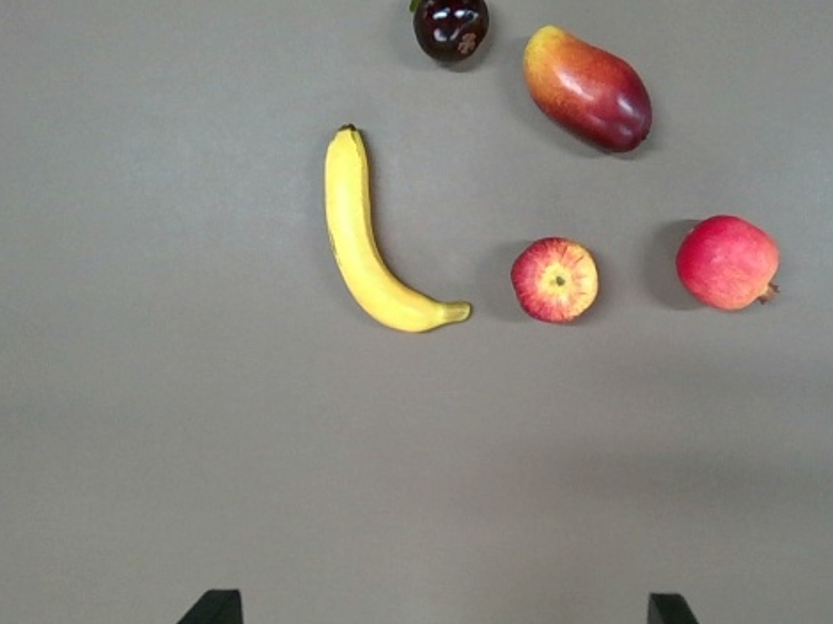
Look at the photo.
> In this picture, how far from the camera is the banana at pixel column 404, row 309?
60 centimeters
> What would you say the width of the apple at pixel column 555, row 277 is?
7 centimeters
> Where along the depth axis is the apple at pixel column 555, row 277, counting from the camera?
56 centimeters
